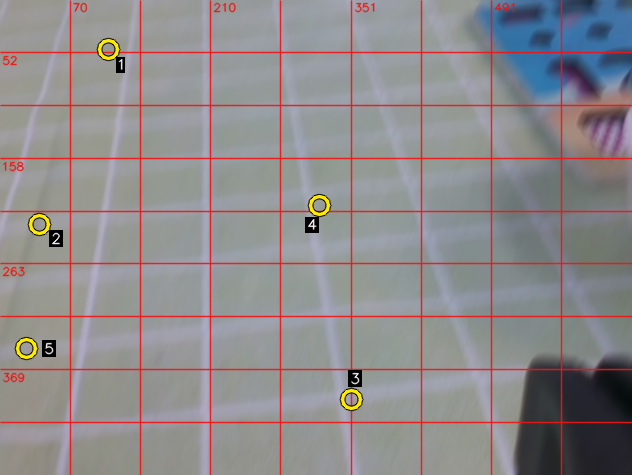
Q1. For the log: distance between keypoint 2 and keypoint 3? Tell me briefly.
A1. The real-world distance between keypoint 2 and keypoint 3 is approximately 19.6 cm.

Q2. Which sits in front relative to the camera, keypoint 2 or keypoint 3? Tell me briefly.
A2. Of keypoint 2 and keypoint 3, nearest the camera position is keypoint 3.

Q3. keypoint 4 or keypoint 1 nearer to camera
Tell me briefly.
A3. Keypoint 4 and keypoint 1 differ in depth, and the closer of them is keypoint 4.

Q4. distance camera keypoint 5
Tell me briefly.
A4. The camera sees keypoint 5 at a depth of 31.7 cm.

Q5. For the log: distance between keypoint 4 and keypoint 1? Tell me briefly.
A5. distance from keypoint 4 to keypoint 1 is roughly 24.0 cm

